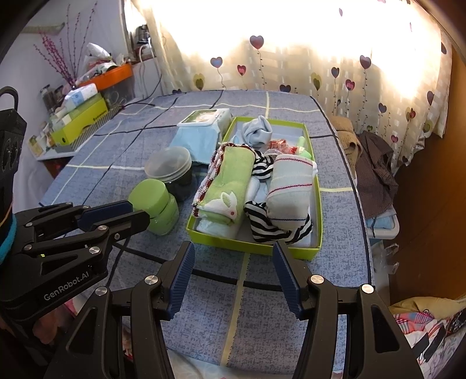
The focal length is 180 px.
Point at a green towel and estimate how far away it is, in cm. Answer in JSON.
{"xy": [222, 204], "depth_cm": 19.0}
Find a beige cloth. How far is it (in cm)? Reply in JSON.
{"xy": [342, 124], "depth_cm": 51.5}
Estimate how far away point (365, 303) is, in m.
0.051
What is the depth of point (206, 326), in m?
0.152
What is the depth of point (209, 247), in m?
0.212
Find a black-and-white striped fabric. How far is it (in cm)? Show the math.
Position in the image: (262, 167)
Edge pixels: (261, 180), (263, 154)
Size in the image = sqrt((263 - 261)**2 + (180 - 154)**2) = 26 px
True size ~ 3.8 cm
Distance = focal length * true size / size in the image = 180 * 3.8 / 26 = 26.3 cm
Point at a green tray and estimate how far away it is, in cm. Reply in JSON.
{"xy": [198, 237], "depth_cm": 20.1}
